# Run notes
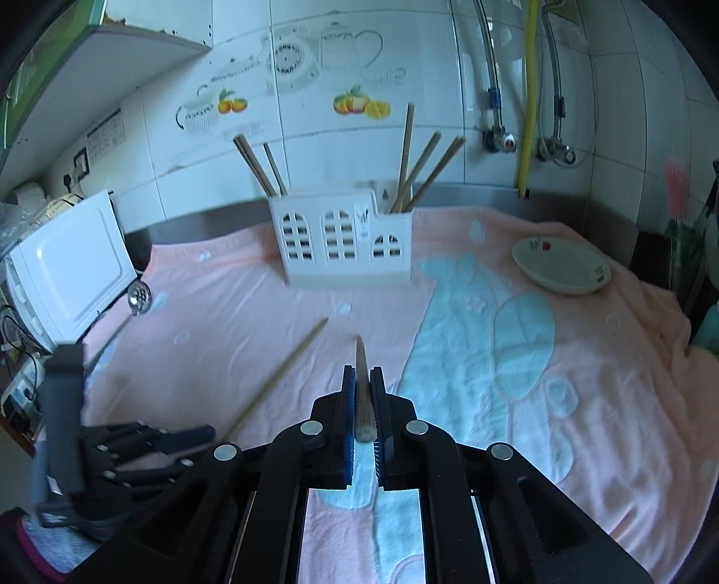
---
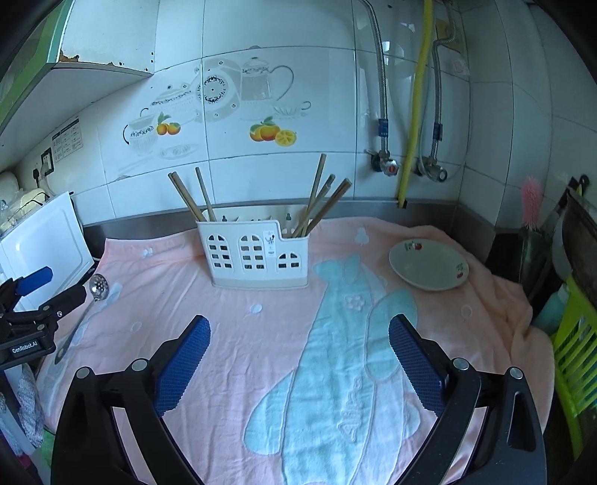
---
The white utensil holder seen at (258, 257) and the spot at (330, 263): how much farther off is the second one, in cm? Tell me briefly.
My estimate is 10.8 centimeters.
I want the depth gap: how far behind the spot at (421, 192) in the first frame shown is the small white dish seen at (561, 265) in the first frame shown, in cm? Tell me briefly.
Just about 7.7 centimeters.
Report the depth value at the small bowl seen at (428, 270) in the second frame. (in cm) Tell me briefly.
Approximately 44.5 centimeters.
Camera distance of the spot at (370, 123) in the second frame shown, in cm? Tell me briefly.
43.2 centimeters, roughly.
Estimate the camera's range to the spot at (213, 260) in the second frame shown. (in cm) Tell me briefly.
40.8 centimeters or so.
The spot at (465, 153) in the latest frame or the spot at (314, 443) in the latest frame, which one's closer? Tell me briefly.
The spot at (314, 443) in the latest frame.
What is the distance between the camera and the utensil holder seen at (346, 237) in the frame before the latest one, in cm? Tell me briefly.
35.8 centimeters.
